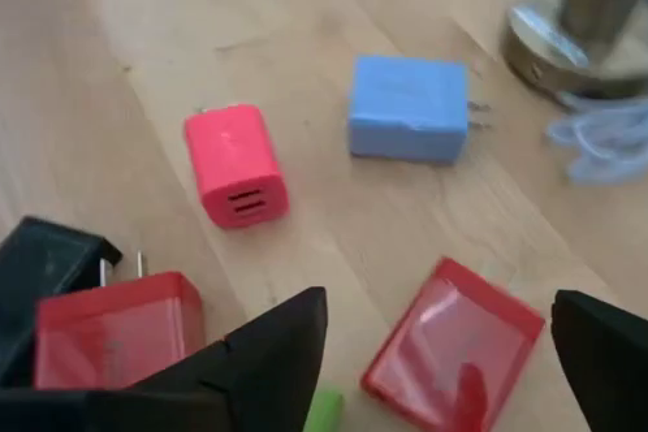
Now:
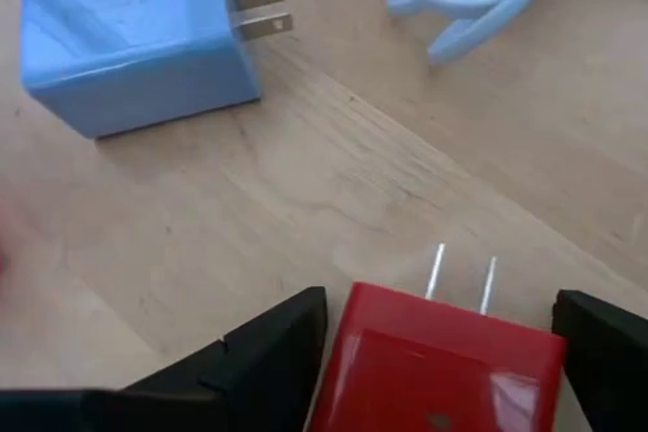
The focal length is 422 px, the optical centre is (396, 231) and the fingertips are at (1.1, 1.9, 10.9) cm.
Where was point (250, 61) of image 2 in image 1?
[465, 144]
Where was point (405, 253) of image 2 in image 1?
[524, 284]
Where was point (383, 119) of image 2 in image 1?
[525, 201]
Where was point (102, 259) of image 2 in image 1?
[342, 224]
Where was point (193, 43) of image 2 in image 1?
[451, 127]
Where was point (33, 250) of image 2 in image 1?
[300, 205]
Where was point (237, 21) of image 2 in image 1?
[469, 118]
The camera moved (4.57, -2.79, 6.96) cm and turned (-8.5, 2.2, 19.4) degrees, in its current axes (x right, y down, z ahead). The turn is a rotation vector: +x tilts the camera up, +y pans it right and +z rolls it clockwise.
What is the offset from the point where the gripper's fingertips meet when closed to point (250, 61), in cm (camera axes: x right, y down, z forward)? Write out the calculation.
Same point in image 1: (465, 144)
Lens distortion: small
Without the rotation = (465, 144) rotated by (8.5, -2.2, -19.4) degrees = (407, 61)
Shift in x = 407 - 250 = 157 px
Pixels from centre = 407 - 396 = 11 px
Depth = (focal length × move right - pixels from centre × move ahead) / shift = (422 × 4.57 - 11 × 6.96) / 157 = (1928.54 - 76.56) / 157 = 1851.98 / 157 = 11.8 cm
Right of the camera = (x - centre x) × depth / focal length = (250 - 396) × 11.8 / 422 = -4.1 cm
Down from the camera = (y - centre y) × depth / focal length = (61 - 231) × 11.8 / 422 = -4.8 cm
From the fingertips = (right, down, depth) - fingertips = (-4.1, -4.8, 11.8) - (1.1, 1.9, 10.9) = (-5.2, -6.7, 0.9) cm
Between the fingers? no
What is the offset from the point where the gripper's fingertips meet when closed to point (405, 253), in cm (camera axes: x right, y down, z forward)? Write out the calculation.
Same point in image 1: (524, 284)
Lens distortion: small
Without the rotation = (524, 284) rotated by (8.5, -2.2, -19.4) degrees = (506, 180)
Shift in x = 506 - 405 = 101 px
Pixels from centre = 506 - 396 = 110 px
Depth = (focal length × move right - pixels from centre × move ahead) / shift = (422 × 4.57 - 110 × 6.96) / 101 = (1928.54 - 765.6) / 101 = 1162.94 / 101 = 11.5 cm
Right of the camera = (x - centre x) × depth / focal length = (405 - 396) × 11.5 / 422 = 0.2 cm
Down from the camera = (y - centre y) × depth / focal length = (253 - 231) × 11.5 / 422 = 0.6 cm
From the fingertips = (right, down, depth) - fingertips = (0.2, 0.6, 11.5) - (1.1, 1.9, 10.9) = (-0.9, -1.3, 0.6) cm
Between the fingers? maybe
